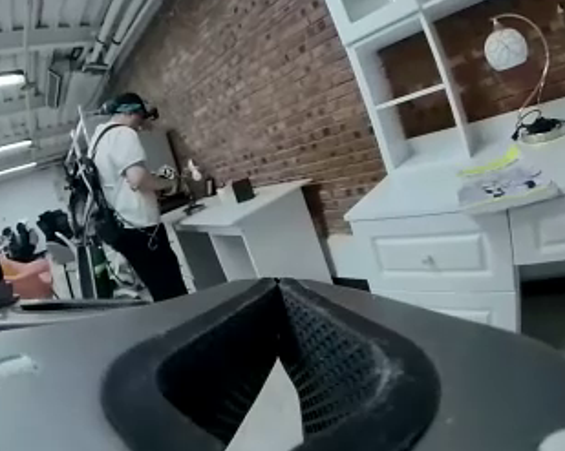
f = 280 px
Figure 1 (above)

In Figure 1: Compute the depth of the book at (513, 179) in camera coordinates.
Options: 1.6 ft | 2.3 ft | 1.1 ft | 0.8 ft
1.6 ft
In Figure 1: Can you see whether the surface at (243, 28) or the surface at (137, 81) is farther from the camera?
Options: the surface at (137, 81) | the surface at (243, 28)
the surface at (137, 81)
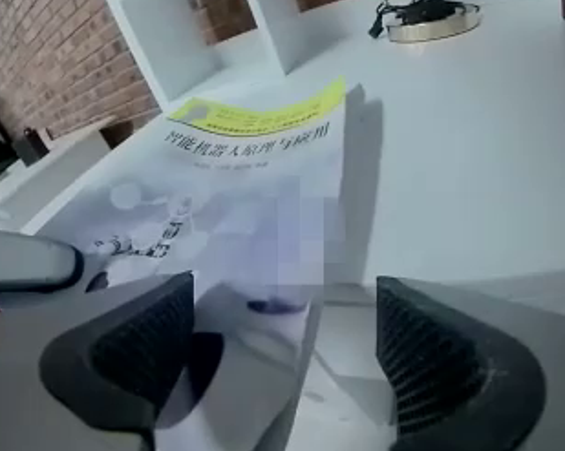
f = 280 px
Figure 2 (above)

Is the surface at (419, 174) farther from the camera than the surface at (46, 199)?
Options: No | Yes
No
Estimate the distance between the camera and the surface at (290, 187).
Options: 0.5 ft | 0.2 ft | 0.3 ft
0.5 ft
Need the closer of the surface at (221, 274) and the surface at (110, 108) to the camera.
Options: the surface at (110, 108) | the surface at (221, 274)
the surface at (221, 274)
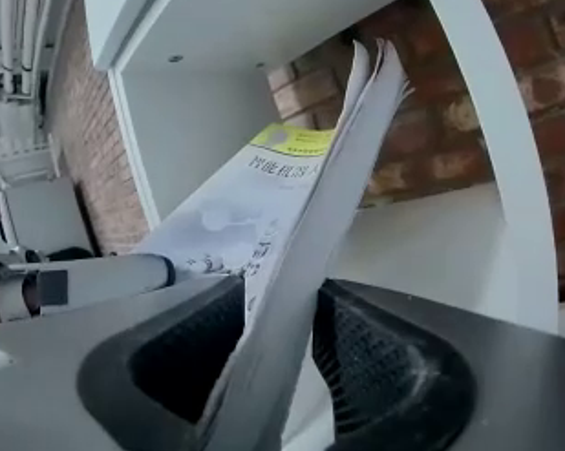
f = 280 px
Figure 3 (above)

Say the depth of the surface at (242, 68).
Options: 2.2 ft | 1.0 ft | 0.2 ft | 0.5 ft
1.0 ft
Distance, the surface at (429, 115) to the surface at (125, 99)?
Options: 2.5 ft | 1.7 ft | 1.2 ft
1.2 ft
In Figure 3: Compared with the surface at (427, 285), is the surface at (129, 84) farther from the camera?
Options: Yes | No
Yes
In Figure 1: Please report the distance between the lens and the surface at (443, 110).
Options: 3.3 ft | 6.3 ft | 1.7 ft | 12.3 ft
3.3 ft
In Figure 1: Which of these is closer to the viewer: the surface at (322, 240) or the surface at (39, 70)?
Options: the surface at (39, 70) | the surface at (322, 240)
the surface at (322, 240)
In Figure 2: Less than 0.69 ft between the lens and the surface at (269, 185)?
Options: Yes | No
Yes
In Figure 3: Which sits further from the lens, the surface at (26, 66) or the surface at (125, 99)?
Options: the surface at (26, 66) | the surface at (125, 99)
the surface at (26, 66)
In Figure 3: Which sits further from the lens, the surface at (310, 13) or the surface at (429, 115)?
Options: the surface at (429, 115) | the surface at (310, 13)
the surface at (429, 115)
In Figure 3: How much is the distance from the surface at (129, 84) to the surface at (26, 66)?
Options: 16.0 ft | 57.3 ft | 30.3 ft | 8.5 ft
8.5 ft
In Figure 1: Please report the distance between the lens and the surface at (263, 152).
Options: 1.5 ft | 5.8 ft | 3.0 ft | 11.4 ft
5.8 ft
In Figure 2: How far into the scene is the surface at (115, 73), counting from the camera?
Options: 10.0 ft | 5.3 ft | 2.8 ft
2.8 ft
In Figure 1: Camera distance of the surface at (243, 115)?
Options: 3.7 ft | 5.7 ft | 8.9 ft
5.7 ft
